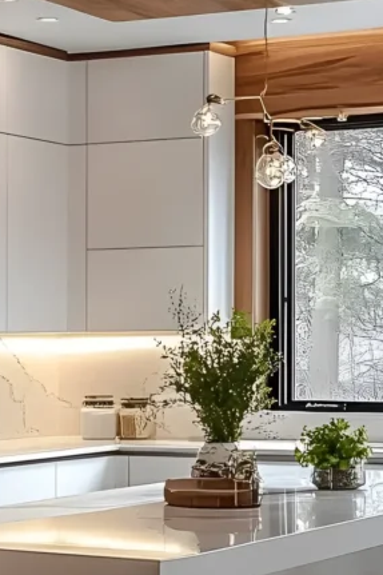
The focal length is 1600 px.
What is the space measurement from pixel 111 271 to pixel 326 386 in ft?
3.74

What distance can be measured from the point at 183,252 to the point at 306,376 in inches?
35.3

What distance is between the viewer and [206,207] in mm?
7124

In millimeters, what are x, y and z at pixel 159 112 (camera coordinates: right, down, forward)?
(-144, -781, 7211)

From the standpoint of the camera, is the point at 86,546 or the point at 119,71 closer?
the point at 86,546

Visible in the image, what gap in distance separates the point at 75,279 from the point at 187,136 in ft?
2.76

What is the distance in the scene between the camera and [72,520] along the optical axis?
3791 millimetres

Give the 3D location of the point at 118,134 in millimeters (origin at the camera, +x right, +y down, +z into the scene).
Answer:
(-334, -695, 7289)

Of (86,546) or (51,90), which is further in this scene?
(51,90)

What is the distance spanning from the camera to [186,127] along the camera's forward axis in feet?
23.6

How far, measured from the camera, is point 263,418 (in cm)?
738

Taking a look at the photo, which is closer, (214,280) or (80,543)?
(80,543)

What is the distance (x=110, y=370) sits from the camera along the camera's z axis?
25.1 ft

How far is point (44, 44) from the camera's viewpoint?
7.15 m

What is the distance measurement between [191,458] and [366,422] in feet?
2.77

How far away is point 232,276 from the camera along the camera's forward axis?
738cm

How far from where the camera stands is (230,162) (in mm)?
7382

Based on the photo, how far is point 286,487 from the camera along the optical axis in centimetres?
475

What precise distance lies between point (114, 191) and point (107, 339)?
78 centimetres

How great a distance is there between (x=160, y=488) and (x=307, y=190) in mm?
3001

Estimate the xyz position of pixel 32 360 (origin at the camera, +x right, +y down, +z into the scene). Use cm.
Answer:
(-76, 35, 762)
